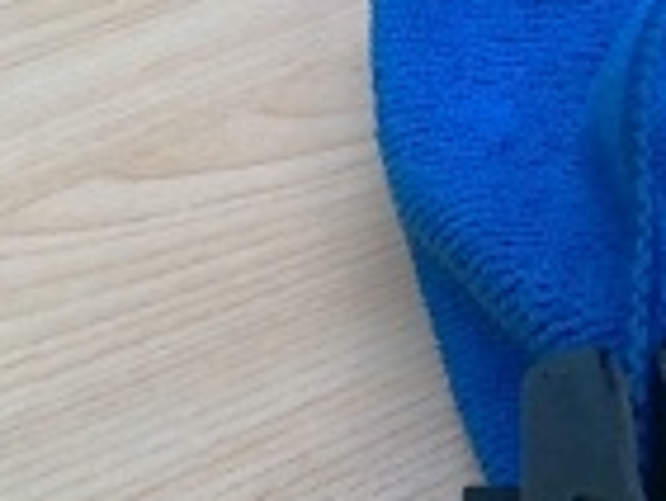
Point (x=394, y=25) lies at roughly 7.4 inches from the camera.
In camera coordinates, point (x=394, y=385) has a depth of 6.3 inches.
Comparing point (x=403, y=394) with point (x=271, y=210), the object at greater depth is point (x=271, y=210).
The camera is separated from point (x=465, y=111) by 6.9 inches.
